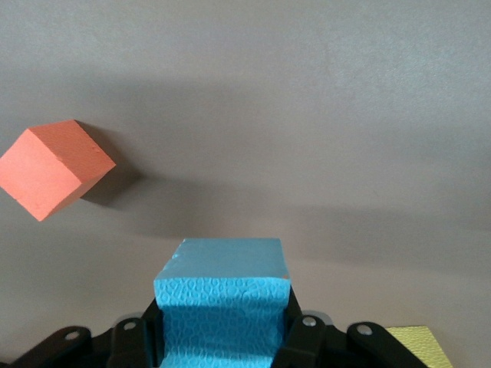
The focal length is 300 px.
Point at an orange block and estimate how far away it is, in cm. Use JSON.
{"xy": [55, 162], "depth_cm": 23.9}
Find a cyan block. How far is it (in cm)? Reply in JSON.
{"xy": [222, 289], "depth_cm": 12.5}
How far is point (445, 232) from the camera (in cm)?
29.6
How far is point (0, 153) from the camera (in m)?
0.31
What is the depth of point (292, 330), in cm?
10.8
